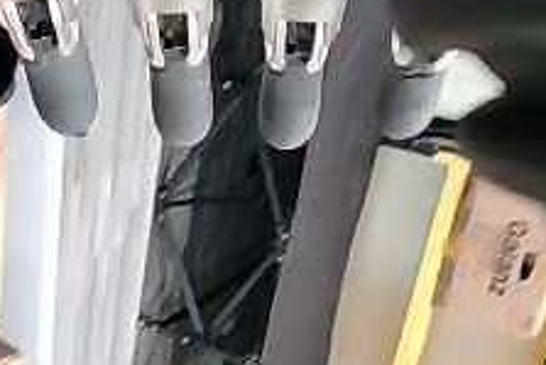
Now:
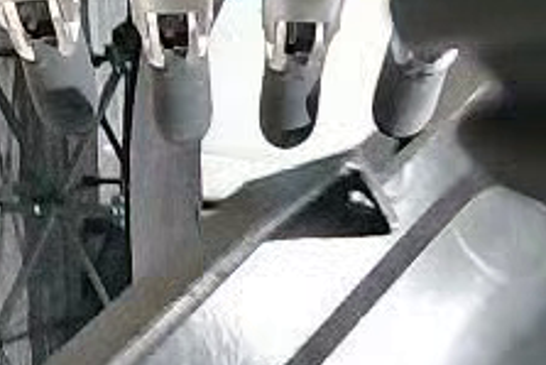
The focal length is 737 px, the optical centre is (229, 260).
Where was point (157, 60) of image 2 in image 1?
on the gripper
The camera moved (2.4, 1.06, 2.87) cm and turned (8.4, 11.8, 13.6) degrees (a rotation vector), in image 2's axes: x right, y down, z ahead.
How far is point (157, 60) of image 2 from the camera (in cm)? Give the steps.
Match in image 1: it moves with the camera, so can't triangulate
Depth ≈ 16.8 cm
